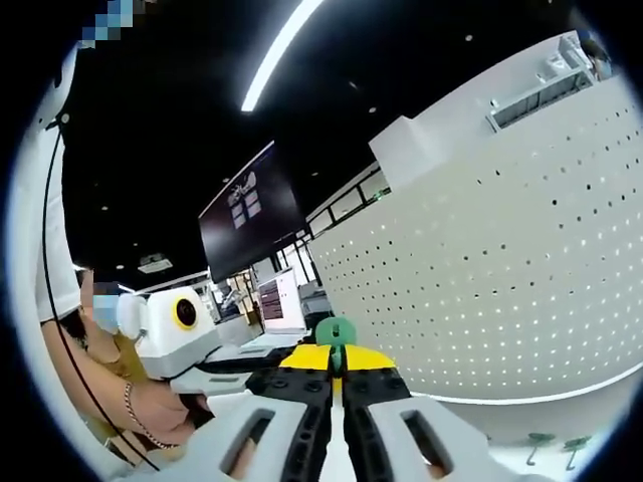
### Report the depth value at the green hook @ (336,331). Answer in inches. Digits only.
5.1

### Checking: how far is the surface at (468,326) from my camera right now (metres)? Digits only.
0.229

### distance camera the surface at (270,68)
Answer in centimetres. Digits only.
113.1

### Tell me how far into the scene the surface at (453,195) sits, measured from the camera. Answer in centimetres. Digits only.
21.6

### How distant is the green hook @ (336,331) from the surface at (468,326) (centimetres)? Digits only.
21.2

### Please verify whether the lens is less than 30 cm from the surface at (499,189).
Yes

